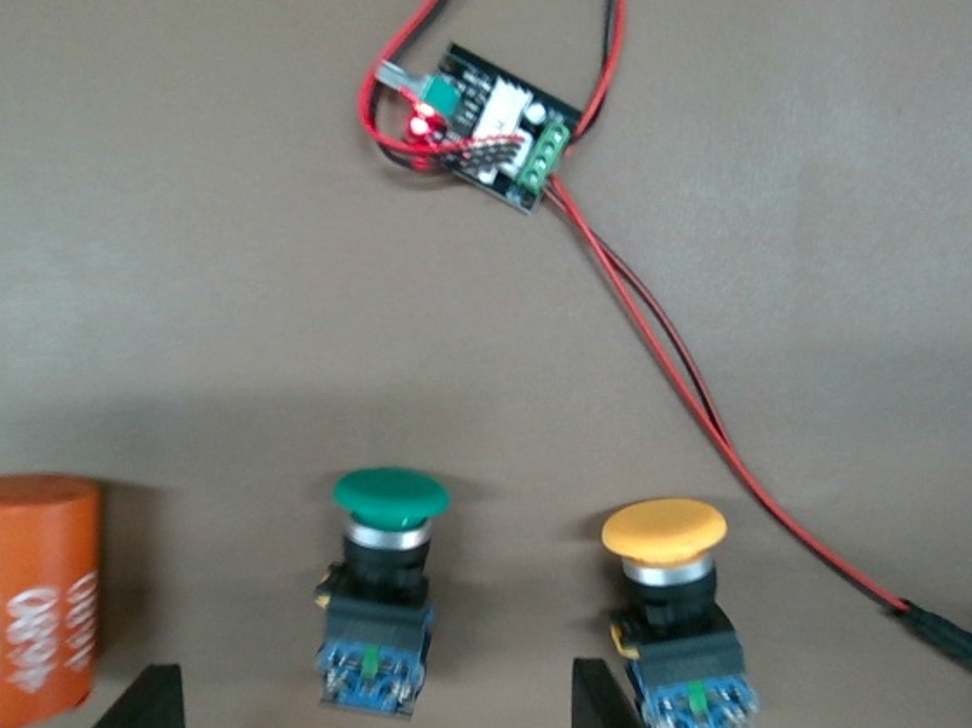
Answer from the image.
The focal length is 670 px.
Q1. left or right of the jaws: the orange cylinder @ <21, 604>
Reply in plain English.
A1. To grasp the orange cylinder @ <21, 604>, the jaws have to slide left.

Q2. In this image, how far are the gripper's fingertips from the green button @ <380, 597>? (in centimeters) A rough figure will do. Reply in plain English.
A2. The gap between the jaw tips and the green button @ <380, 597> is about 6cm.

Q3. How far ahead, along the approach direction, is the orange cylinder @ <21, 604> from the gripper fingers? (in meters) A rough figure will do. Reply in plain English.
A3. To be level with the orange cylinder @ <21, 604>, the gripper must still advance 0.06m.

